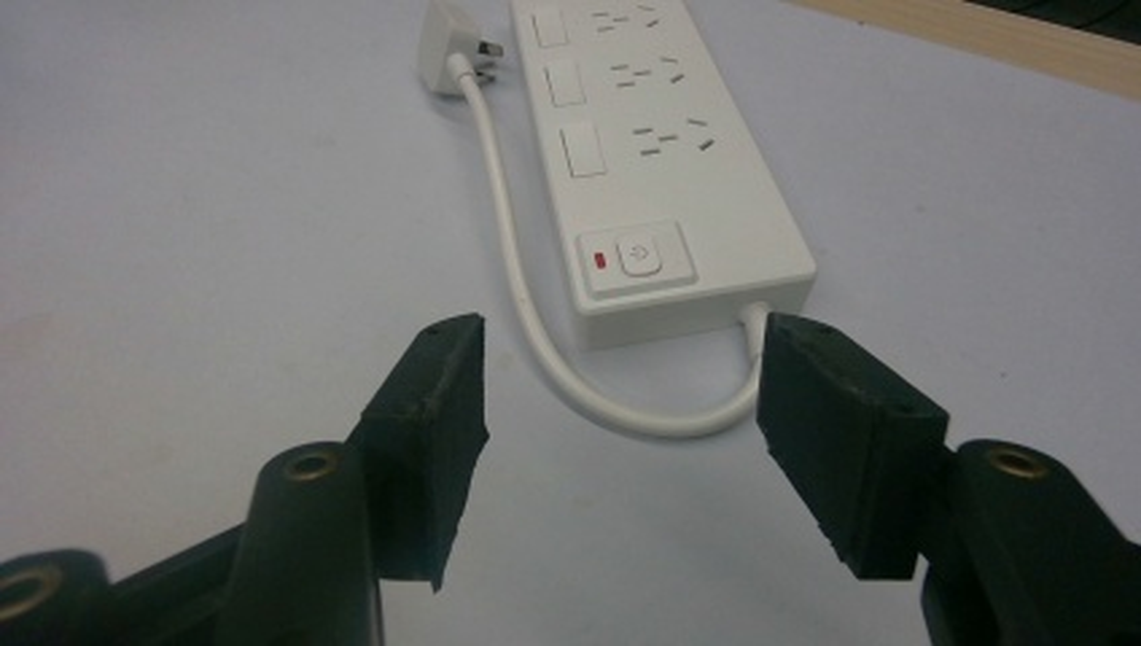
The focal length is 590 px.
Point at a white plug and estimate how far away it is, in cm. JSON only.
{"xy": [450, 36], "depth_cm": 26.8}
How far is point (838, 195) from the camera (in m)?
0.252
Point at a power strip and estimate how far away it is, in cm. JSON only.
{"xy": [682, 243], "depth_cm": 20.7}
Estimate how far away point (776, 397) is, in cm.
9.5
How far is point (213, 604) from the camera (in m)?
0.061
